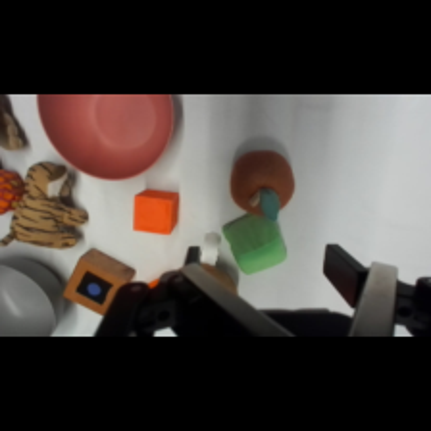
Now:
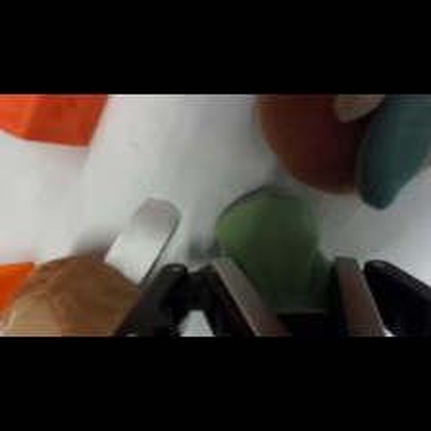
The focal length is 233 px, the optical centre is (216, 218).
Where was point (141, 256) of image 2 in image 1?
[211, 254]
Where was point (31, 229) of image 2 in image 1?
[166, 259]
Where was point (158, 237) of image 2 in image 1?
[214, 246]
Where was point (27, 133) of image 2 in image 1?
[170, 231]
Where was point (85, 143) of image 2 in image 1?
[176, 222]
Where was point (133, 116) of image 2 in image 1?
[189, 207]
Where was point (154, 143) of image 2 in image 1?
[200, 213]
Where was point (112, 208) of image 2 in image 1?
[193, 241]
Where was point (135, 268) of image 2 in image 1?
[211, 259]
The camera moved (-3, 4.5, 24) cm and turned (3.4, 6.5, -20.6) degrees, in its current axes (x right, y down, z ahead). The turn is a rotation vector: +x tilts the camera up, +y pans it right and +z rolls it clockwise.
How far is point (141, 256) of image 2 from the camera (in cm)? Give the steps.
Match in image 1: (211, 254)
Lens distortion: small
With the camera's turn undone = (211, 254) rotated by (-3.4, -6.5, 20.6) degrees = (170, 260)
Shift in x = 170 − 141 = 29 px
Pixels from centre = 170 − 216 = -46 px
Depth = (focal length × move right − pixels from centre × move ahead) / shift = (233 × (-3) − (-46) × 24) / 29 = (-699 − (-1104)) / 29 = 405 / 29 = 14.0 cm
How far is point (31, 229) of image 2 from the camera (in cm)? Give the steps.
Match in image 1: (166, 259)
Lens distortion: small
With the camera's turn undone = (166, 259) rotated by (-3.4, -6.5, 20.6) degrees = (123, 249)
Shift in x = 123 − 31 = 92 px
Pixels from centre = 123 − 216 = -93 px
Depth = (focal length × move right − pixels from centre × move ahead) / shift = (233 × (-3) − (-93) × 24) / 92 = (-699 − (-2232)) / 92 = 1533 / 92 = 16.7 cm
